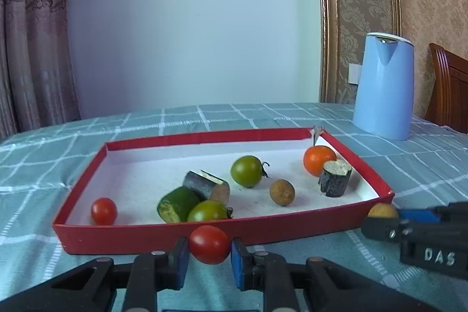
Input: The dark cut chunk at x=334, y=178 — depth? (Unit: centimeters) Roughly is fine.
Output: 24
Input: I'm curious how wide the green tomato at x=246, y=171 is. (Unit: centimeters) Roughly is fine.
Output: 4
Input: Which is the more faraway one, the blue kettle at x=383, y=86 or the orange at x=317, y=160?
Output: blue kettle
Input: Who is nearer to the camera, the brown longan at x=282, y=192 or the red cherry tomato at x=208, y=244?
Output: red cherry tomato
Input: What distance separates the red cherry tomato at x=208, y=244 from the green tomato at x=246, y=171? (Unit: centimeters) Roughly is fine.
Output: 15
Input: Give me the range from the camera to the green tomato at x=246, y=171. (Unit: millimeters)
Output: 266
